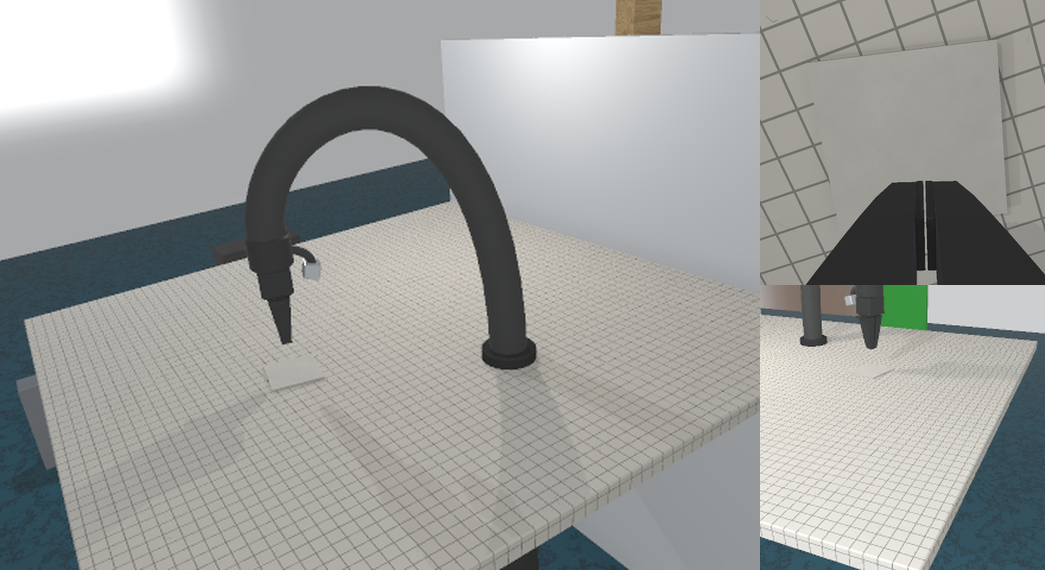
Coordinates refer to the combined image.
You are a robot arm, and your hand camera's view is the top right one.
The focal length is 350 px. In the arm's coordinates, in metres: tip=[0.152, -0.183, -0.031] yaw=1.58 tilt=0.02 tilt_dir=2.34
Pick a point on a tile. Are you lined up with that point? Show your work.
Tile: pixel (911, 123)
Going straight down, the gripper lands at: (921, 146)
Offset right in the image ≈ -0.004 m
Offset up in the image ≈ 0.012 m
Image right, in the arm's axes = (cos(yaw), sin(yaw)) = (cos(1.58), sin(1.58)) = (-0.009, 1.000)
Image up, in the arm's axes = (-sin(yaw), cos(yaw)) = (-1.000, -0.009)
Move = offset right × image right + offset up × image up = -0.004 × (-0.009, 1.000) + 0.012 × (-1.000, -0.009) = (-0.012, -0.004) m
New position = tip + move = (0.152, -0.183) + (-0.012, -0.004) = (0.140, -0.187) m
Length of the move = √((-0.012)² + (-0.004)²) = 0.013 m
Lined up (within 0.02 m)? 0.013 < 0.02, so yes
